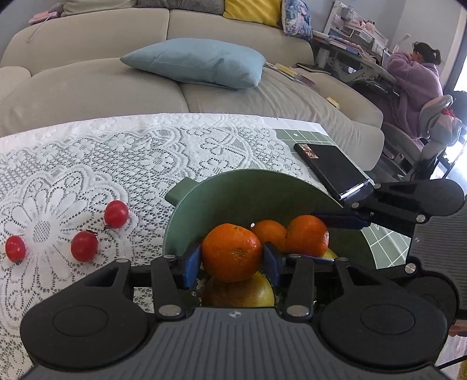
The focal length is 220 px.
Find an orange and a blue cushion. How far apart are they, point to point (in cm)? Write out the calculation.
Orange: pixel (231, 250), depth ≈ 13.9 cm
Blue cushion: pixel (210, 62), depth ≈ 55.0 cm
Gap across the image ≈ 42.7 cm
Depth gap = 55.0 − 13.9 = 41.1 cm
Total distance = √(gap across the image² + depth gap²) = √(42.7² + 41.1²) = 59.3 cm
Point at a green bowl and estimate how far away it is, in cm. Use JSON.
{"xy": [245, 197], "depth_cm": 23.5}
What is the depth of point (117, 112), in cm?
42.0
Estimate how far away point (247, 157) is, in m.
0.391
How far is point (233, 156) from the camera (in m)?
0.382
